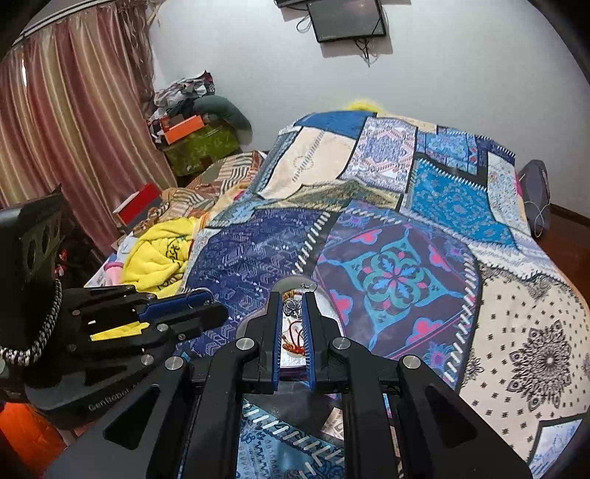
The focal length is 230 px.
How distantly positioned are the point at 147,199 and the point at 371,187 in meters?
1.153

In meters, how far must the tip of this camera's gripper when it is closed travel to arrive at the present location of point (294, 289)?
0.100

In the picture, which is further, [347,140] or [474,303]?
[347,140]

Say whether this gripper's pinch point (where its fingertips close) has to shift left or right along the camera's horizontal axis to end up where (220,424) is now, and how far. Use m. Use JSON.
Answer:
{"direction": "left", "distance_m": 0.019}

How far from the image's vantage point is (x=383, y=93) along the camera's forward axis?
3.364 ft

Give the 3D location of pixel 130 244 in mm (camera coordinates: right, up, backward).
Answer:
(-614, -1, -741)

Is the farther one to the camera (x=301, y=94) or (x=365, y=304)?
(x=301, y=94)

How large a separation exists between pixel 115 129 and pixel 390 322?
203.8 cm

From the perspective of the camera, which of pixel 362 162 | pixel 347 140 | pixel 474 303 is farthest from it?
pixel 347 140

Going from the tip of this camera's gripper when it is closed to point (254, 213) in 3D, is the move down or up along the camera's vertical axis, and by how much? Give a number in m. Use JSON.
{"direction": "up", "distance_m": 0.089}

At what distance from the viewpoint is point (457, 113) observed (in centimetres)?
86.1

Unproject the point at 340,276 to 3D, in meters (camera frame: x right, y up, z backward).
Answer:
(0.059, -0.037, -0.247)

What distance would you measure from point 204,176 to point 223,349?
1.199 metres

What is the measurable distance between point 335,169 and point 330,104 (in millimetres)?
977

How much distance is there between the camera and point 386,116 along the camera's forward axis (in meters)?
0.604

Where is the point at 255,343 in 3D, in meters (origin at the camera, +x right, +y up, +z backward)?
(-0.012, -0.037, -0.078)

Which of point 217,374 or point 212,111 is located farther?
point 212,111

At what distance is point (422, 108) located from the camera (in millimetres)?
964

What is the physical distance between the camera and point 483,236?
30.8 centimetres

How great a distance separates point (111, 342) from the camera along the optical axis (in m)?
0.086

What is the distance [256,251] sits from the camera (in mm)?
295

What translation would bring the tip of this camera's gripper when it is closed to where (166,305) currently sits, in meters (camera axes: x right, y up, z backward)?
(-0.085, -0.006, -0.009)

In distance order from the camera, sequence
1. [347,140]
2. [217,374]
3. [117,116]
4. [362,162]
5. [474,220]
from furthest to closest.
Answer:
[117,116]
[347,140]
[362,162]
[474,220]
[217,374]

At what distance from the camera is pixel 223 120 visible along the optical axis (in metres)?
1.481

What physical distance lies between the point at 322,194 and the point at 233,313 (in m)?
0.271

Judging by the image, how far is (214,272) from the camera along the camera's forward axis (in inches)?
11.57

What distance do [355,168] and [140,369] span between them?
573mm
